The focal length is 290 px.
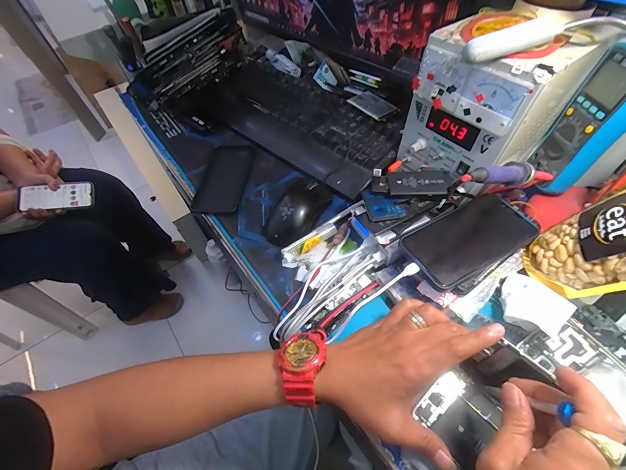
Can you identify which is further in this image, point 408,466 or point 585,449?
point 408,466

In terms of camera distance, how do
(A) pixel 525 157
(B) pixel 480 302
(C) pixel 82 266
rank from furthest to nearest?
(C) pixel 82 266 > (A) pixel 525 157 > (B) pixel 480 302

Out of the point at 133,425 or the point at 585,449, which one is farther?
the point at 133,425

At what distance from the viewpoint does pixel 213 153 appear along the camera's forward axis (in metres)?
0.56

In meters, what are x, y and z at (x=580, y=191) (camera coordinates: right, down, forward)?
(0.392, -0.063, 0.432)

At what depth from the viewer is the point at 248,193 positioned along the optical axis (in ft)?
1.64

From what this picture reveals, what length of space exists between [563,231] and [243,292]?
1132 mm

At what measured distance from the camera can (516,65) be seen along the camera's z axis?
0.30m

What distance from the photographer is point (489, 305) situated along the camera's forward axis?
363mm

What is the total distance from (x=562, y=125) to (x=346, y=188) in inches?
12.14

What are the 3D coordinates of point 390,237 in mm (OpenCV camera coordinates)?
(98, 3, 374)

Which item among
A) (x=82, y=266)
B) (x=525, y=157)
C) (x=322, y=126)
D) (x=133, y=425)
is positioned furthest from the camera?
(x=82, y=266)

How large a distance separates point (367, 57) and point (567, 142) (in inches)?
14.42

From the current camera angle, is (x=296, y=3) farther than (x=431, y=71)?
Yes

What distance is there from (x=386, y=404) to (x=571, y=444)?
13.1 cm

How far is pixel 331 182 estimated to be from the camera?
48.6cm

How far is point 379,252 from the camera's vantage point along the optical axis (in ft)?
1.29

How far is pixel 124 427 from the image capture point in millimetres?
275

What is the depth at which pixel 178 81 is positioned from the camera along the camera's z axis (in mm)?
593

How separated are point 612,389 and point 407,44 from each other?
1.750 ft

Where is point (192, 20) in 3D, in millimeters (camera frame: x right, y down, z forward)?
(-227, -402, 554)

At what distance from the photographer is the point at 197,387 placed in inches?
11.42

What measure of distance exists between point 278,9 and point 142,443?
799mm
